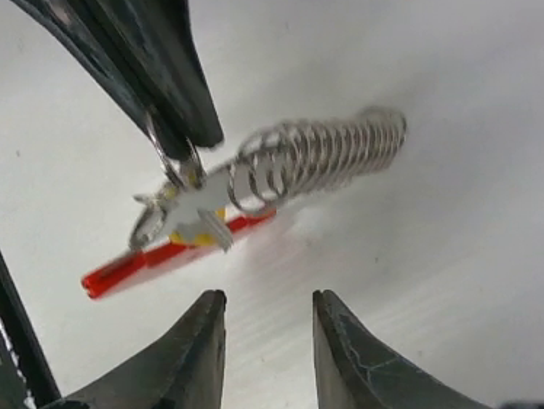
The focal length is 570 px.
Operator: Please tell me the depth of pixel (99, 141) as seen from the camera.
Robot: 29.6 cm.
Operator: Give me the depth of pixel (362, 309).
Robot: Somewhere near 25.4 cm.
Operator: What's the range from the camera to pixel (73, 176)?
Robot: Somewhere near 29.7 cm.
Operator: i need the depth for pixel (19, 45)
Robot: The depth is 31.4 cm.
Operator: Find which of pixel (121, 269) and pixel (402, 15) lies farther from the camera.
Robot: I'd go with pixel (402, 15).
Operator: Camera distance of pixel (117, 34)?
Robot: I'd say 11.6 cm.
